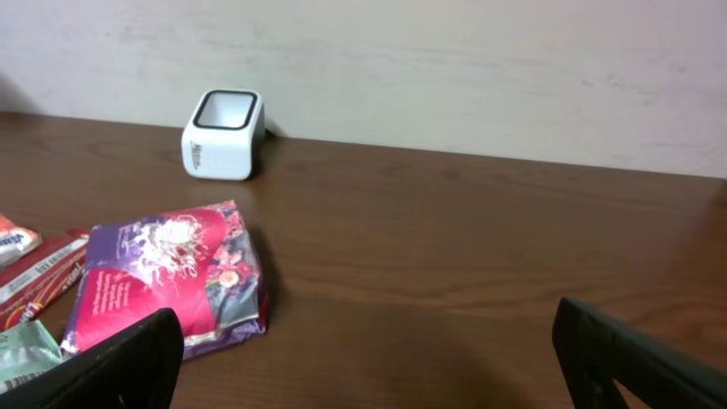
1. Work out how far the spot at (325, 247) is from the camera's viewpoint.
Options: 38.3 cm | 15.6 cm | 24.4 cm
38.3 cm
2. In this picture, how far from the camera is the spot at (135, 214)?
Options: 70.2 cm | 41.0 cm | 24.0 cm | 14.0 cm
41.0 cm
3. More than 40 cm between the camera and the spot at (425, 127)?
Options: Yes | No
Yes
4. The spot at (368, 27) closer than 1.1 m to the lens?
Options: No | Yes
Yes
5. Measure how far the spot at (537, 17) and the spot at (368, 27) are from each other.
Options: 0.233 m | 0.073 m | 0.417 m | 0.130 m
0.233 m
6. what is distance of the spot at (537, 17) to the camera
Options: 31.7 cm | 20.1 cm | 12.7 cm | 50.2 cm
50.2 cm
